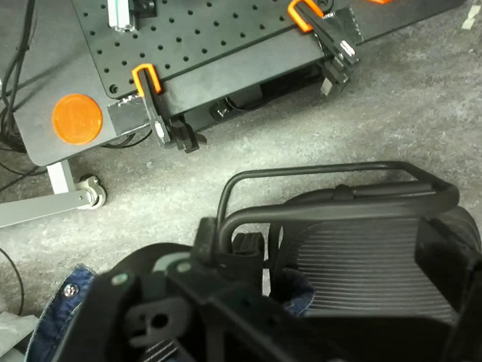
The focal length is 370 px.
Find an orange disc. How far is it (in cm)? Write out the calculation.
Pixel: (77, 119)
Opposite edges: (51, 119), (102, 119)
Size in the image = 102 − 51 = 51 px
Real size ≈ 7.1 cm
Depth = focal length × real size ÷ size in the image = 370 × 7.1 ÷ 51 = 51.5 cm
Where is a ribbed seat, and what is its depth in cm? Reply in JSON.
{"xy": [363, 266], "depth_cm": 80.3}
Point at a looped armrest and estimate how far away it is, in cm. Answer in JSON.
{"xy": [338, 211], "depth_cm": 54.3}
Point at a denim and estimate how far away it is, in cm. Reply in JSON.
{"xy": [59, 306], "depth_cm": 50.6}
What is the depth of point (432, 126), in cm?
116.0
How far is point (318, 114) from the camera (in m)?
1.20
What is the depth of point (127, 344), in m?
0.10
